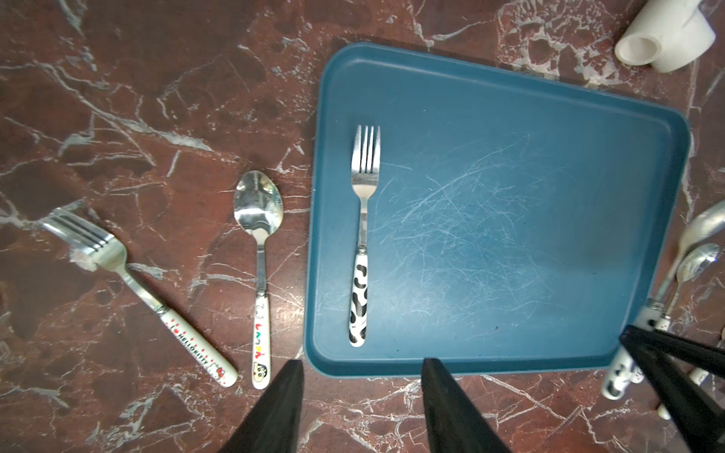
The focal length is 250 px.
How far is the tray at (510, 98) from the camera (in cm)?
22.8
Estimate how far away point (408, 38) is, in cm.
21.2
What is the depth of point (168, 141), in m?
0.194
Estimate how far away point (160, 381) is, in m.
0.222
